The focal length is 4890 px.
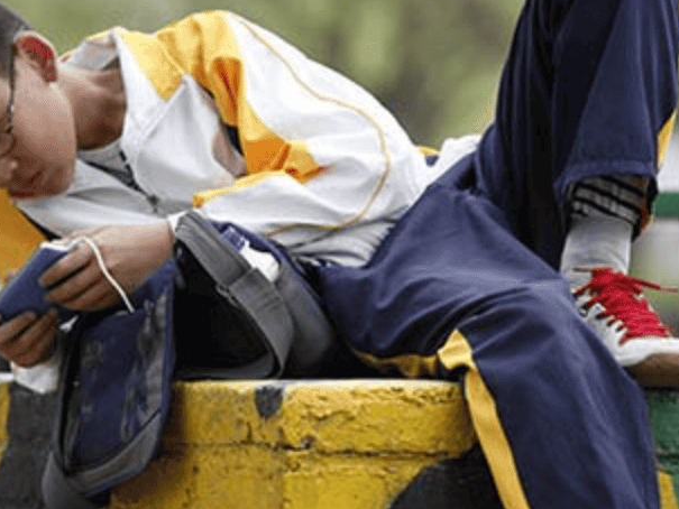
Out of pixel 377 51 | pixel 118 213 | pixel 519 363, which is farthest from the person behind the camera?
pixel 377 51

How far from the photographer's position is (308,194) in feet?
24.7

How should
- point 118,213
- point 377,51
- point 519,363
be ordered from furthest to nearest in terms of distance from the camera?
point 377,51 > point 118,213 > point 519,363

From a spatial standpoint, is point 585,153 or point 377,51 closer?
point 585,153

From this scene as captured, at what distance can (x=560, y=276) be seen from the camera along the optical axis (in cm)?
727

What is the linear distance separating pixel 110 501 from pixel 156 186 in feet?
1.94

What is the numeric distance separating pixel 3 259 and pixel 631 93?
1.65 metres

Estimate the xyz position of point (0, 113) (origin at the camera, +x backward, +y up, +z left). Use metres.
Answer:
(-7.56, 0.22, 0.52)

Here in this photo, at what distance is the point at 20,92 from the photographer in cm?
763

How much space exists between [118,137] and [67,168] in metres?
0.24

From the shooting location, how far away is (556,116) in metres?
7.35

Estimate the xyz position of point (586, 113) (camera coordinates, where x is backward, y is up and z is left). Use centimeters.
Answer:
(-716, 21, -36)

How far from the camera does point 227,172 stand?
26.0 feet

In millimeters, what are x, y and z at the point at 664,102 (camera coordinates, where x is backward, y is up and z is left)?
(-7293, 227, -485)

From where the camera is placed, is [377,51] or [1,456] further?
[377,51]

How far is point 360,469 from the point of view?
6642 millimetres

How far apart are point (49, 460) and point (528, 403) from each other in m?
1.32

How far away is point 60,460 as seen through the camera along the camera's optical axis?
24.5ft

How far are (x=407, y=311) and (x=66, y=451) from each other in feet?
2.05

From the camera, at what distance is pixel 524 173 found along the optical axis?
7.65 m

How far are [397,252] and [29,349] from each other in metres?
0.59

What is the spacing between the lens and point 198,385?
7157 mm

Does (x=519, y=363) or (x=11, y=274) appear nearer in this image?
(x=519, y=363)
